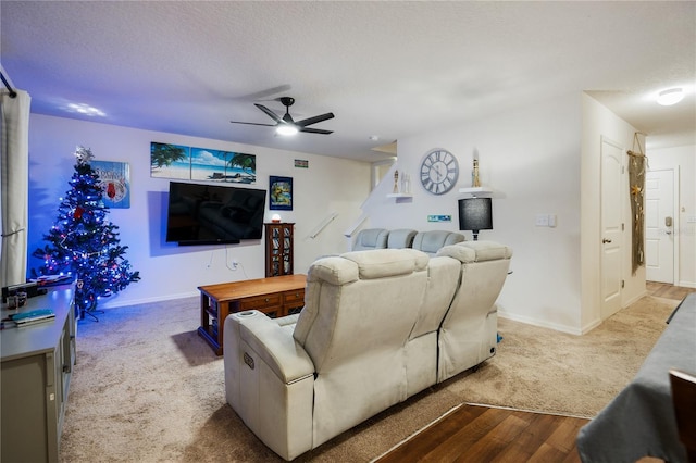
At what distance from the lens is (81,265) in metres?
3.67

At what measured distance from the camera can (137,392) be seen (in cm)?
222

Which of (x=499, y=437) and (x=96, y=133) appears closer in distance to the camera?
(x=499, y=437)

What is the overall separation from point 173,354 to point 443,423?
2.30 m

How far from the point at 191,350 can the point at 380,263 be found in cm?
229

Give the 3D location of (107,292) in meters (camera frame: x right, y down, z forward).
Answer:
(-2.88, 0.73, 3.88)

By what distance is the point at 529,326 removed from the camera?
3533mm

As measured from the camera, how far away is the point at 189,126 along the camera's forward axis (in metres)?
4.48

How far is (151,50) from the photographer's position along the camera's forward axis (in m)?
2.46

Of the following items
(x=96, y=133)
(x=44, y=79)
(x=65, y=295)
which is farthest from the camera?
(x=96, y=133)

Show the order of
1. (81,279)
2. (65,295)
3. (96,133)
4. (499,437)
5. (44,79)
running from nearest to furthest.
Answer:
(499,437) < (65,295) < (44,79) < (81,279) < (96,133)

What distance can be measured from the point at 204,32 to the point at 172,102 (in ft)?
5.37

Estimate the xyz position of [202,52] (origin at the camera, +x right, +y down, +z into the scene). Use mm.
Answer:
(-1116, -1375, 2496)

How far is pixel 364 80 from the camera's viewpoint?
9.92 ft

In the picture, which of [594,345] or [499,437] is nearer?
[499,437]

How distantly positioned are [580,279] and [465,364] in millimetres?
1855

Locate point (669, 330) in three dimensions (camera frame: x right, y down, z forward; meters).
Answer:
(1.16, 0.36, 1.17)

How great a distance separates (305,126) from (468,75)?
5.36 ft

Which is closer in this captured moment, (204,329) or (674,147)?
(204,329)

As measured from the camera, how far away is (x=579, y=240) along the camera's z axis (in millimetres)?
3289

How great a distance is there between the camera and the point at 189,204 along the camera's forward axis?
4754 millimetres

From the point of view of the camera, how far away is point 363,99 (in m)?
3.50

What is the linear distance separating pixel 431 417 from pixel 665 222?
6283mm
